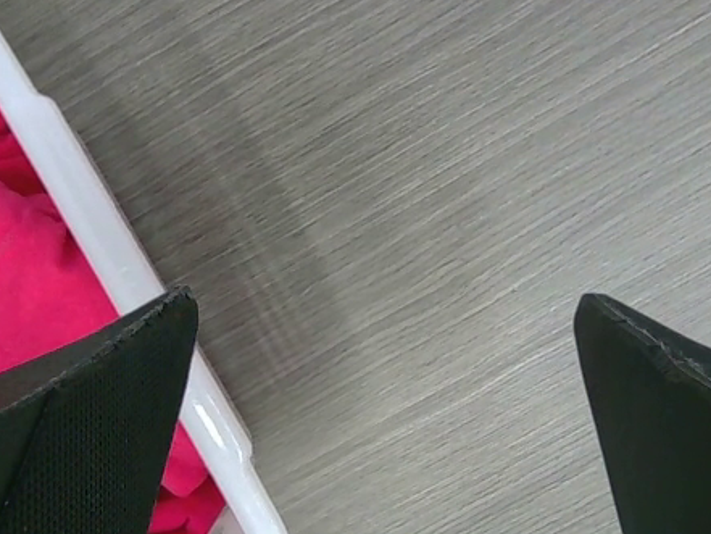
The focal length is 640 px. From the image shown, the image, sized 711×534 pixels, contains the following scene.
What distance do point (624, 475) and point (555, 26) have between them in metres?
0.237

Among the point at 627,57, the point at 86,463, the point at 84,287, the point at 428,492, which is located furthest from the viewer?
the point at 428,492

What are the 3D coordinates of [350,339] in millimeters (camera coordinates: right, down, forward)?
(-2, 36, 322)

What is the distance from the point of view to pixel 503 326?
0.314 metres

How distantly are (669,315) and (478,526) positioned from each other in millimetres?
145

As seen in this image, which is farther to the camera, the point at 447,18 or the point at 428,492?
the point at 428,492

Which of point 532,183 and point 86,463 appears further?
point 532,183

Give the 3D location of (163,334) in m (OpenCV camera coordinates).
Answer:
(-0.038, 0.013, 0.131)

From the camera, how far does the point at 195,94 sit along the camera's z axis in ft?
1.032

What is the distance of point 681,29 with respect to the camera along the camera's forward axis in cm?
28.6

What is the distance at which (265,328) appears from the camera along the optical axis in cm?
32.6

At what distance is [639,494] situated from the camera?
11.2 centimetres

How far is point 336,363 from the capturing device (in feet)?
1.065

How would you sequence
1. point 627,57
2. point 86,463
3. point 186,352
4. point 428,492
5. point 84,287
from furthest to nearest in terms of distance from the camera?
point 428,492, point 627,57, point 84,287, point 186,352, point 86,463

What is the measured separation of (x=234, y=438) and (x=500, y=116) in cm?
18.9

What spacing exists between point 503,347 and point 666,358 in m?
0.219

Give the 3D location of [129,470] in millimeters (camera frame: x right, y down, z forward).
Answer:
(-39, 35, 116)

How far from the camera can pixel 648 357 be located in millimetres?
105

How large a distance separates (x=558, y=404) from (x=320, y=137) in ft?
0.586

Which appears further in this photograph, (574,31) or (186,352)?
(574,31)

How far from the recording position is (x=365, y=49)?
30.3 centimetres

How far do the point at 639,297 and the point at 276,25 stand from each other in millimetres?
224

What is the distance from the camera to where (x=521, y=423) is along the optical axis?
31.9 centimetres
